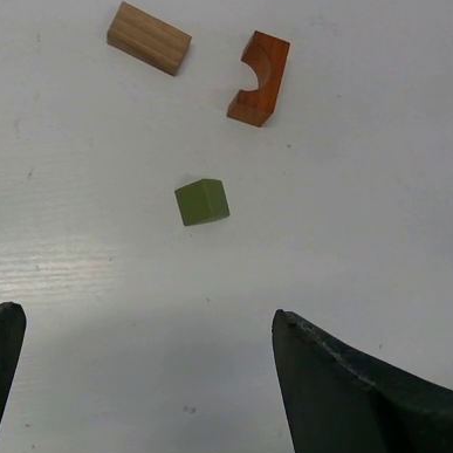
the green block at (201, 200) left or right of hand ... right
distance from camera to the green block at (201, 200) (centimeters) ... 34.3
lateral correction for the brown block at (136, 33) ... left
forward reach from the gripper tips to the brown block at (136, 33) (centimeters) ... 27.4
